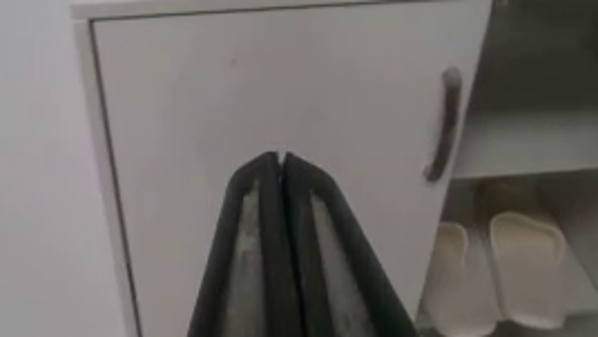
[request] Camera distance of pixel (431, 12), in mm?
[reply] 480 mm
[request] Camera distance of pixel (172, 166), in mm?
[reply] 508 mm
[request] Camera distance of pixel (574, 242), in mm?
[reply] 921 mm
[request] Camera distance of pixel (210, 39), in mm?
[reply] 453 mm
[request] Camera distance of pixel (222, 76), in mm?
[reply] 473 mm
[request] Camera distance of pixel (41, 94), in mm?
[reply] 798 mm
